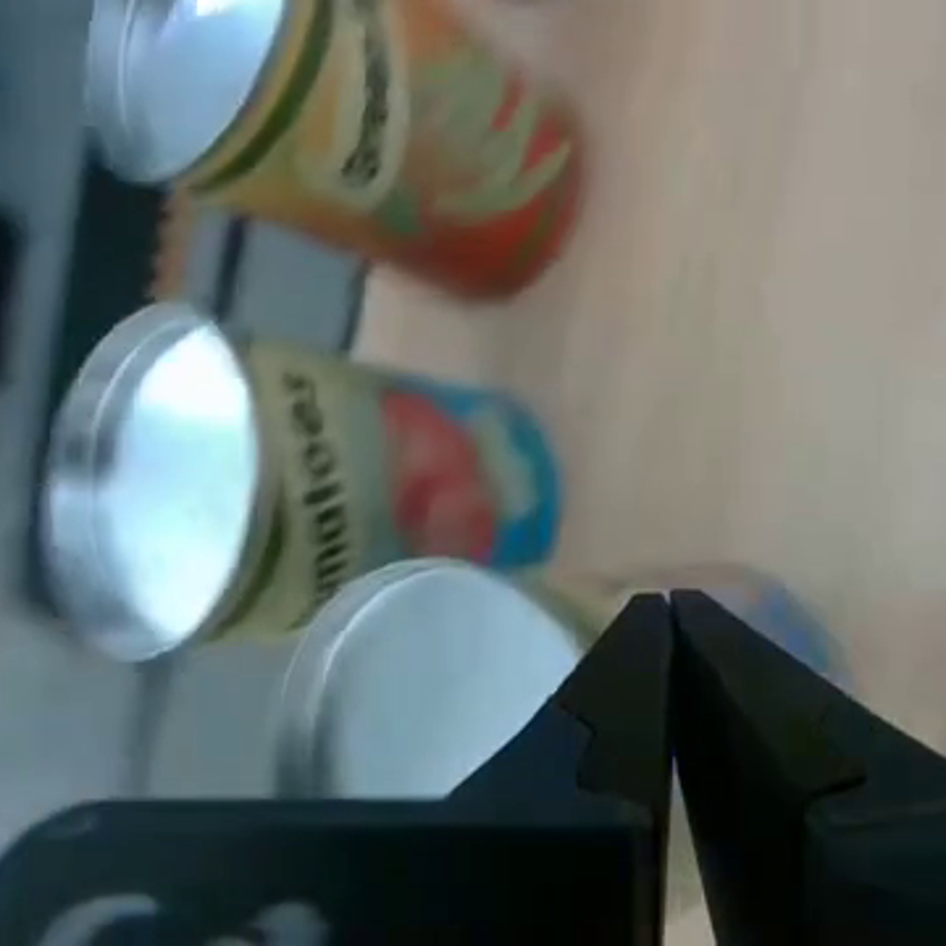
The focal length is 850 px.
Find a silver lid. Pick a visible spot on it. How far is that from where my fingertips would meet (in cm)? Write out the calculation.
Where the fingertips would meet: pixel (663, 630), depth ≈ 11.0 cm
Silver lid: pixel (151, 476), depth ≈ 16.8 cm
Ahead = object depth - fingertip depth = 16.8 - 11.0 = 5.8 cm
Right of the fingertips ≈ -9.6 cm
Down from the fingertips ≈ -2.0 cm
Total distance = √(ahead² + right² + down²) = √(5.8² + (-9.6)² + (-2.0)²) = 11.4 cm
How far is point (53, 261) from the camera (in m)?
2.028
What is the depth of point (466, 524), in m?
0.199
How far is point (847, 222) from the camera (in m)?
0.201
